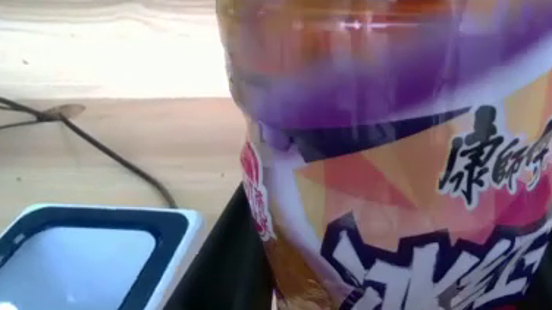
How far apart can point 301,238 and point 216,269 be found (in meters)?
0.021

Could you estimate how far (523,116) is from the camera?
63 mm

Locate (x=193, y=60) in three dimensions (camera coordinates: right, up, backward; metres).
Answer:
(-0.083, 0.097, -0.525)

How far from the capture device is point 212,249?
3.72 inches

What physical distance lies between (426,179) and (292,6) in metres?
0.030

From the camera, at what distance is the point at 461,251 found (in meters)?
0.071

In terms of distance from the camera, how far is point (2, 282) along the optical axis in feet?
0.690

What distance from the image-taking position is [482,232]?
0.070 metres

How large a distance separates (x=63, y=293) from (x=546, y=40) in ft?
0.652

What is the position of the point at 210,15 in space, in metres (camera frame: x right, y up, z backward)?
(-0.061, 0.137, -0.495)

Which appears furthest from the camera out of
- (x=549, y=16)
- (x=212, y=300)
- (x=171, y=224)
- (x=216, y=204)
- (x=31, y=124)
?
(x=31, y=124)

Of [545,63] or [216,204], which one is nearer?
[545,63]

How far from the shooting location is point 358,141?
6.6 cm

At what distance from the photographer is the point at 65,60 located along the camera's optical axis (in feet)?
1.836

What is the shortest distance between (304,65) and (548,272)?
0.190 feet

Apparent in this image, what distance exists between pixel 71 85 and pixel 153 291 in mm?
442

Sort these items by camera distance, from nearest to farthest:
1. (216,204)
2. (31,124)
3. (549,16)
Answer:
(549,16), (216,204), (31,124)

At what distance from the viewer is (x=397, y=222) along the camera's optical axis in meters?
0.069

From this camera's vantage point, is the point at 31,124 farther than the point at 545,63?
Yes

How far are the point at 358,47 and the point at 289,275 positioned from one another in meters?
0.045

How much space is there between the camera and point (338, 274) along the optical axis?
0.077 meters

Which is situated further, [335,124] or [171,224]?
[171,224]

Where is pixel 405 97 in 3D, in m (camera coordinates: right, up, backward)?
(0.017, 0.008, -0.061)
